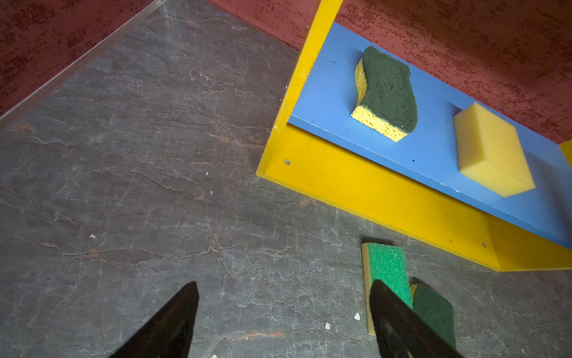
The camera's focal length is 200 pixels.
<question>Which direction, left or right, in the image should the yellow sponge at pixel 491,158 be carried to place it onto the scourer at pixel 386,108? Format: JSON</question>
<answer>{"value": "left"}</answer>
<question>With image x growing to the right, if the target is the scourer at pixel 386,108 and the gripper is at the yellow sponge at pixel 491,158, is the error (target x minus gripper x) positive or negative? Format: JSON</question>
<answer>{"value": "negative"}</answer>
